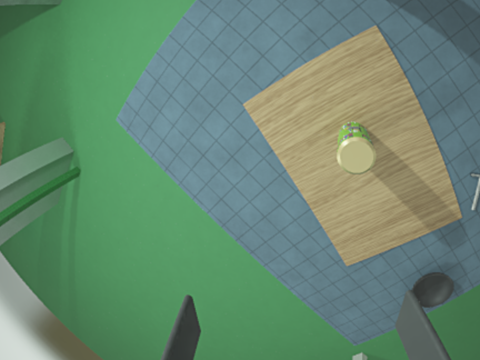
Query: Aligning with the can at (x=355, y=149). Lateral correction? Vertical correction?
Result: Right 9.2 cm, up 1.4 cm.
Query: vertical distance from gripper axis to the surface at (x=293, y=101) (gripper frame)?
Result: Up 7.3 cm.
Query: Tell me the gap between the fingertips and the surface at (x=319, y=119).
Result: 42.6 cm.
